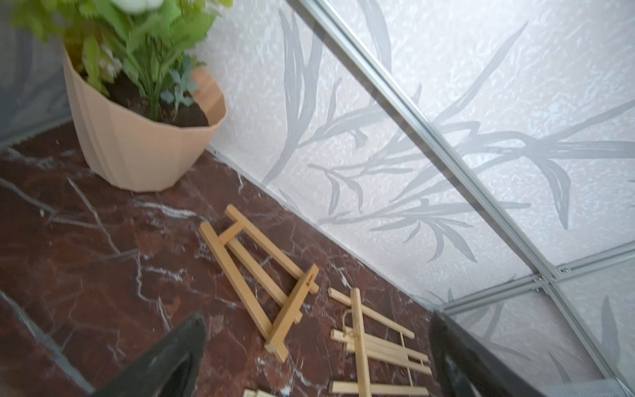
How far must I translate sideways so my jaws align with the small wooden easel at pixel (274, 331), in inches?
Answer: left: 2.9 in
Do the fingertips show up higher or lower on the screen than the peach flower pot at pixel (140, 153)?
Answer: lower
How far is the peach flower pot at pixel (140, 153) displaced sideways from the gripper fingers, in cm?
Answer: left: 25.2 cm
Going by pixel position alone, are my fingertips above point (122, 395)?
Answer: yes
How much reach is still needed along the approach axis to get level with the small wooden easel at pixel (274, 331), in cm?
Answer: 19.0 cm
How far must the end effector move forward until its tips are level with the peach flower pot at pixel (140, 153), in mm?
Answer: 248 mm
